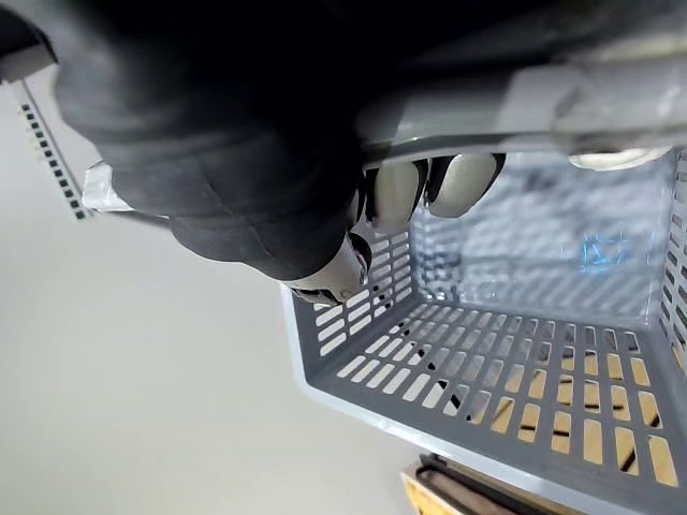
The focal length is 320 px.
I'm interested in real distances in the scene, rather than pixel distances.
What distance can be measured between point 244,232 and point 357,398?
247mm

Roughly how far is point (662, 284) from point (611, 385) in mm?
101

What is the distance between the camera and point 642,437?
18.8 centimetres

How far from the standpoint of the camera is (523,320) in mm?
313

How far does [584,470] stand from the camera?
181 millimetres

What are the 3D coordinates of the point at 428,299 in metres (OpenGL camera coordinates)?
(0.113, -0.036, -0.387)

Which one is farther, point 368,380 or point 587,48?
point 368,380

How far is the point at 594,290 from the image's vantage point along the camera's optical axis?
0.285m

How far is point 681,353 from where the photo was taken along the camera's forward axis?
218 mm

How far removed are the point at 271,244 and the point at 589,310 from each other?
12.97 inches

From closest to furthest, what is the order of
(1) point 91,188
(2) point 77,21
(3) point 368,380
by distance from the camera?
(2) point 77,21, (1) point 91,188, (3) point 368,380

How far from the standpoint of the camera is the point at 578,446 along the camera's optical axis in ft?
0.637

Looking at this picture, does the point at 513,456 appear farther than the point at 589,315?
No

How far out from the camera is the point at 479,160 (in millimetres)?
80

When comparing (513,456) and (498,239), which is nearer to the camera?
(513,456)

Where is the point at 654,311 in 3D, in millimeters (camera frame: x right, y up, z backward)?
(261, -34, -261)

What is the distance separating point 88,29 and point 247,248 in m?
0.042

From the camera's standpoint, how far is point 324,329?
0.316m

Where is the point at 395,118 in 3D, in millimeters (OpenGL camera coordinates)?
(13, 31, -67)

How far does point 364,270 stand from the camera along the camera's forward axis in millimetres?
107

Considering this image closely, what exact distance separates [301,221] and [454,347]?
28.0 cm

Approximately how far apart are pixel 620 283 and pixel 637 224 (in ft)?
0.163

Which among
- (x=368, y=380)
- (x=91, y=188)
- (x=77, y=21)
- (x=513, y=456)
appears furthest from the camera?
(x=368, y=380)
